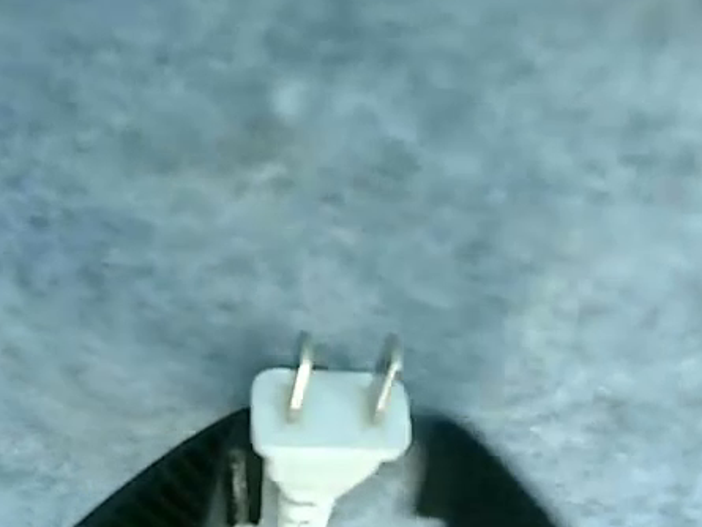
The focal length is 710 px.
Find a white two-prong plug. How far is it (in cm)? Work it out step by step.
Pixel: (325, 426)
Edge pixels: (254, 446), (409, 420)
Apparent size = sqrt((409 - 254)^2 + (446 - 420)^2) = 157 px
Physical size ≈ 2.3 cm
Distance from the camera = focal length * physical size / apparent size = 710 * 2.3 / 157 = 10.4 cm
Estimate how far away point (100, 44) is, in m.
0.076
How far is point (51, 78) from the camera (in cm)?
8.0
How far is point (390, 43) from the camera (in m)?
0.071
